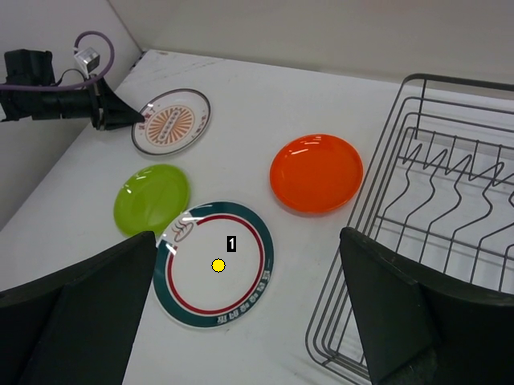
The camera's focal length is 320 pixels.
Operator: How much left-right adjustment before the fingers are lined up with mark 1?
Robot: Left 2.2 inches.
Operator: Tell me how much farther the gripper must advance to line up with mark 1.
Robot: Approximately 6.0 inches.
